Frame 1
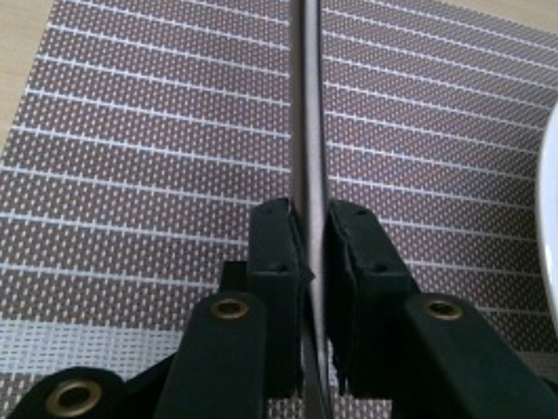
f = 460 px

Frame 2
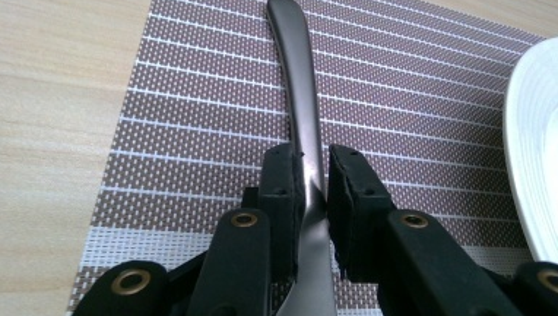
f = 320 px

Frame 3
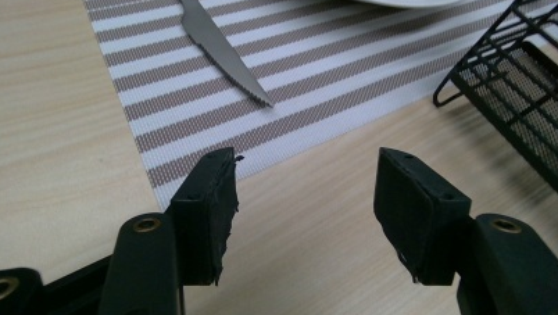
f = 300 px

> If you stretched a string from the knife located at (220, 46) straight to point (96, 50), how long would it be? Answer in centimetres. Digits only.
7.9
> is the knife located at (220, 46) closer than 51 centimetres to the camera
yes
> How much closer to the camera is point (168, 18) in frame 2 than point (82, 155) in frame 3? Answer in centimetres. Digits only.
2.5
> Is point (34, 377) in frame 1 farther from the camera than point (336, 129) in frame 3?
no
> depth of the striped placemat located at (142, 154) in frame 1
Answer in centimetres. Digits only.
12.7
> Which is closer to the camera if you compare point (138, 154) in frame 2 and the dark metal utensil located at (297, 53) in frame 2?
point (138, 154) in frame 2
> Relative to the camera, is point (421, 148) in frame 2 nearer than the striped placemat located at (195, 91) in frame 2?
no
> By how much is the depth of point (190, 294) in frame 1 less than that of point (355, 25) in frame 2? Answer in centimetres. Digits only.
5.4
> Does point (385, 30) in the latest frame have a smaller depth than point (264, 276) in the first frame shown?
no
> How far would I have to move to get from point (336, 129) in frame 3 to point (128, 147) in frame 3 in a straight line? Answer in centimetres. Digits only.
12.2
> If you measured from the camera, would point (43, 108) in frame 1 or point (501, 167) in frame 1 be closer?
point (43, 108) in frame 1
